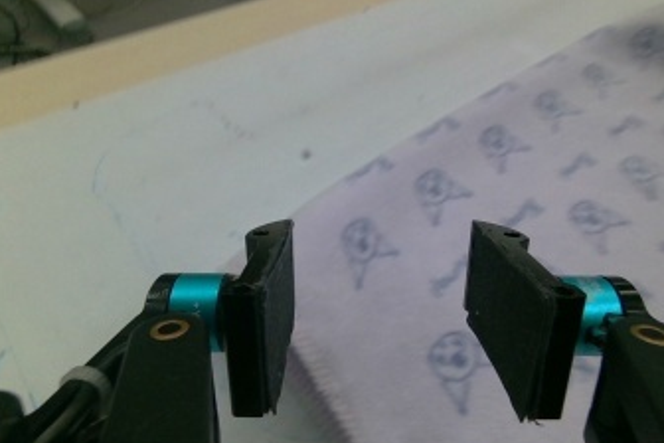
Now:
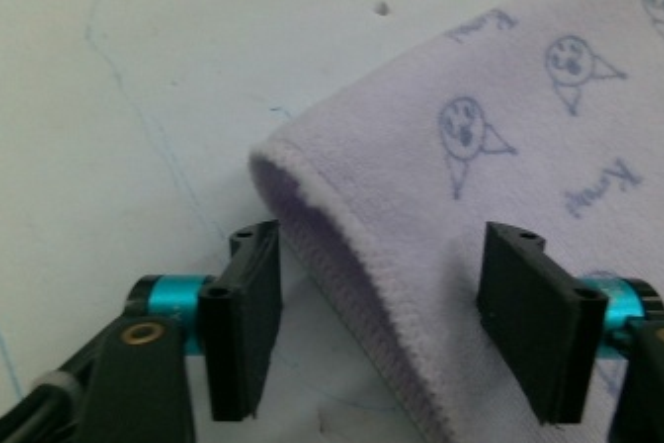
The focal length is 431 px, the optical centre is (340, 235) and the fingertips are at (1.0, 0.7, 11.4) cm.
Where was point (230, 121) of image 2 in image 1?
[201, 244]
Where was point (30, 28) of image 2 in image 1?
[51, 185]
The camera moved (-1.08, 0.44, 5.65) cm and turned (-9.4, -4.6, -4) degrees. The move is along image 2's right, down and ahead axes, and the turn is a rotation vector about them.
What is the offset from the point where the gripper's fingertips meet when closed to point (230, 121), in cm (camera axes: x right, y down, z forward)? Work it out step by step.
In image 1: (201, 244)
Lens distortion: small
Corrected for the turn = (201, 244) rotated by (9.4, 4.6, 4) degrees = (239, 165)
Parallax in y = 165 − 121 = 44 px
Pixels from centre = 165 − 235 = -70 px
Depth = (focal length × move down − pixels from centre × move ahead) ÷ parallax = (431 × 0.44 − (-70) × 5.65) ÷ 44 = (189.64 − (-395.5)) ÷ 44 = 585.14 ÷ 44 = 13.3 cm
Right of the camera = (x − centre x) × depth ÷ focal length = (230 − 340) × 13.3 ÷ 431 = -3.4 cm
Down from the camera = (y − centre y) × depth ÷ focal length = (121 − 235) × 13.3 ÷ 431 = -3.5 cm
From the fingertips = (right, down, depth) − fingertips = (-3.4, -3.5, 13.3) − (1.0, 0.7, 11.4) = (-4.4, -4.2, 1.9) cm
Between the fingers? no
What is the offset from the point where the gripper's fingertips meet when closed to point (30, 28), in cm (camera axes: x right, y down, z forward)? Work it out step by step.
In image 1: (51, 185)
Lens distortion: small
Corrected for the turn = (51, 185) rotated by (9.4, 4.6, 4) degrees = (96, 97)
Parallax in y = 97 − 28 = 69 px
Pixels from centre = 97 − 235 = -138 px
Depth = (focal length × move down − pixels from centre × move ahead) ÷ parallax = (431 × 0.44 − (-138) × 5.65) ÷ 69 = (189.64 − (-779.7)) ÷ 69 = 969.34 ÷ 69 = 14.0 cm
Right of the camera ≈ -10.2 cm
Down from the camera ≈ -6.9 cm
From the fingertips = (right, down, depth) − fingertips = (-10.2, -6.9, 14.0) − (1.0, 0.7, 11.4) = (-11.2, -7.6, 2.6) cm
Between the fingers? no
